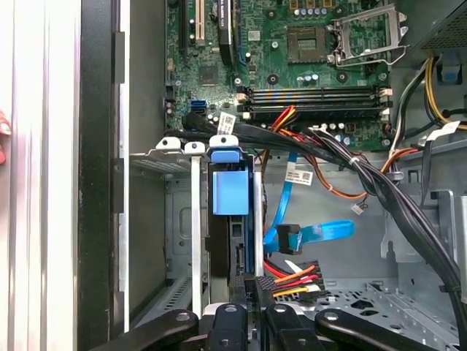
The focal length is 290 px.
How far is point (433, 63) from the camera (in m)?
0.30
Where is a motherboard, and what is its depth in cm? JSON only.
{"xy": [246, 58], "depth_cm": 31.7}
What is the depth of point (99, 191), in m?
0.16
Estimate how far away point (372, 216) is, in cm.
31.9
